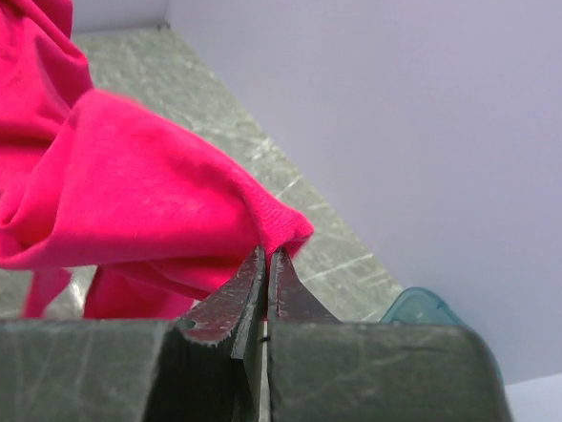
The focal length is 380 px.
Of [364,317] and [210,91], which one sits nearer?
[364,317]

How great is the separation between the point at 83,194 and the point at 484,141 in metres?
0.599

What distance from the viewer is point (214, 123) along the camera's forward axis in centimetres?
85.7

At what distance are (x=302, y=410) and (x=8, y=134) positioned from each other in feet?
0.879

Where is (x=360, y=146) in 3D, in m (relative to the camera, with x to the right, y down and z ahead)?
(0.159, -0.130, 0.752)

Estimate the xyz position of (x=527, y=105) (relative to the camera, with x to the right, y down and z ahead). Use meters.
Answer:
(0.356, -0.152, 0.532)

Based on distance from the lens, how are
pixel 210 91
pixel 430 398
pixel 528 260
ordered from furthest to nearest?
1. pixel 210 91
2. pixel 528 260
3. pixel 430 398

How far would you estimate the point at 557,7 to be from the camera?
1.539 feet

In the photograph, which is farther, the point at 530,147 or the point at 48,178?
the point at 530,147

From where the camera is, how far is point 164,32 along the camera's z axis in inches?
38.08

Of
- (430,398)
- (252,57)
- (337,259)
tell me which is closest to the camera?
(430,398)

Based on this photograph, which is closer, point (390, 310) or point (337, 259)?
point (390, 310)

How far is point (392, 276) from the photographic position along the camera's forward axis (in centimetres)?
82.4

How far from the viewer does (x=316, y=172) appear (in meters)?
0.856

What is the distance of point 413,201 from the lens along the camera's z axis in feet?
2.362

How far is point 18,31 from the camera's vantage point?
0.844ft

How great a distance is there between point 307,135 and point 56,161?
68.5cm

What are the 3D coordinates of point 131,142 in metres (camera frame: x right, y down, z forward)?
(-0.071, -0.033, 0.178)

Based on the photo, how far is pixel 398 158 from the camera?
27.77 inches

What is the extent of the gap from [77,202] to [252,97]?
2.560 feet

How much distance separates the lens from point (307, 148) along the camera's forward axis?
84.7 cm

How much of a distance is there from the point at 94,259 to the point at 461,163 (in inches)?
24.09
